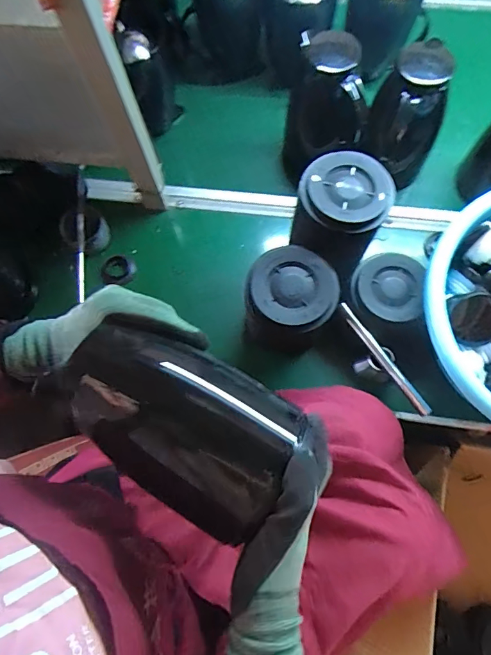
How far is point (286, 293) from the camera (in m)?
0.574
